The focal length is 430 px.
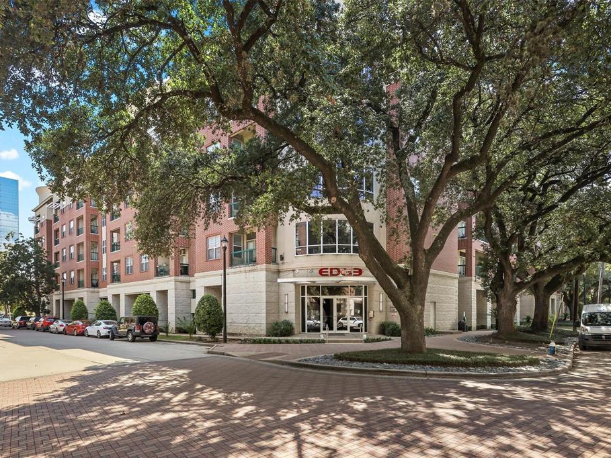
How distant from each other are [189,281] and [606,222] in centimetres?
2817

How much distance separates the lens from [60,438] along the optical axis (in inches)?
260

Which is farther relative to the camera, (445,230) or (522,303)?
(522,303)

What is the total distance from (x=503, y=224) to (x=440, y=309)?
10.1m

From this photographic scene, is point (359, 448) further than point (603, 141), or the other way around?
point (603, 141)

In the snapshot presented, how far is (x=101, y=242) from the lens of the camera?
48.3 meters

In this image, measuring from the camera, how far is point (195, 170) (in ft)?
55.3

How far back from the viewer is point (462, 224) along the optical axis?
3651cm

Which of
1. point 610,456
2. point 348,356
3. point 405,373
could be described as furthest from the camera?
point 348,356

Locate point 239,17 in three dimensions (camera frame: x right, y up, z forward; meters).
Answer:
(-1.57, 5.08, 10.42)

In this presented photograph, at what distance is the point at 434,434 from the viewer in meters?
6.32

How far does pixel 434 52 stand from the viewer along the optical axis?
12.3 m

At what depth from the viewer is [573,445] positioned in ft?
19.2

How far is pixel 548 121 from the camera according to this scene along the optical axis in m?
14.9

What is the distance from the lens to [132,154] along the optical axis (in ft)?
49.0

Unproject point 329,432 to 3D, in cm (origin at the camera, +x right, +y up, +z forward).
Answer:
(37, -306, 651)

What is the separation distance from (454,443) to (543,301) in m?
24.6

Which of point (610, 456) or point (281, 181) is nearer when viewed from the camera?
point (610, 456)

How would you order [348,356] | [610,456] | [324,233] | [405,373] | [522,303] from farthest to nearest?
[522,303] → [324,233] → [348,356] → [405,373] → [610,456]

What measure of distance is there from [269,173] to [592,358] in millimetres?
14048

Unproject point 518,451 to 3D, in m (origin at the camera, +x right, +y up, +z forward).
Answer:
(2.80, -2.93, 5.64)

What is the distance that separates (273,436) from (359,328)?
20.2 metres

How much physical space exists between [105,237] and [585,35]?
154 ft
